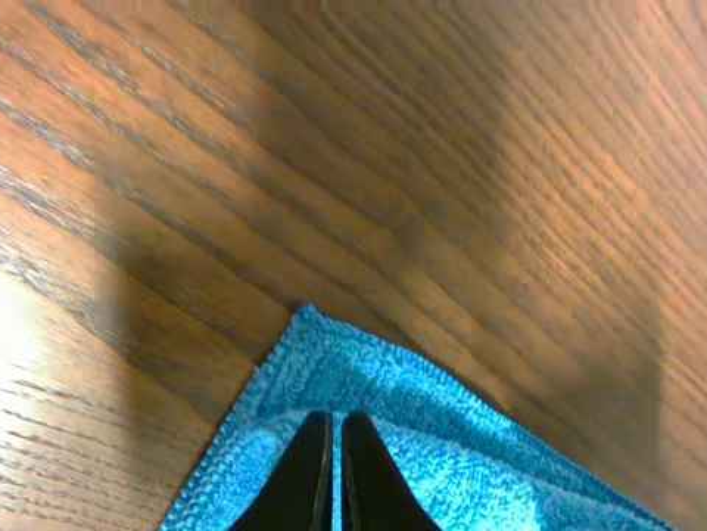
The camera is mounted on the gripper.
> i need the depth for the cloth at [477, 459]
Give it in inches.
6.2
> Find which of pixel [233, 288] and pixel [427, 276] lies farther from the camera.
pixel [427, 276]
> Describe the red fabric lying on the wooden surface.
The fabric is actually blue, not red, and it has a fuzzy, textured look.
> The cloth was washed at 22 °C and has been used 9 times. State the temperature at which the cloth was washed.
The cloth was washed at 22 °C.
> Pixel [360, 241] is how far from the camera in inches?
5.1
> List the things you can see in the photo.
A blue cloth, a brown wood-grain surface and the dark tips of a gripper are in view.
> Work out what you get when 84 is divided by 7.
It is 12.
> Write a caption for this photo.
A robot gripper hovers over a textured fabric on a wood-grain surface.
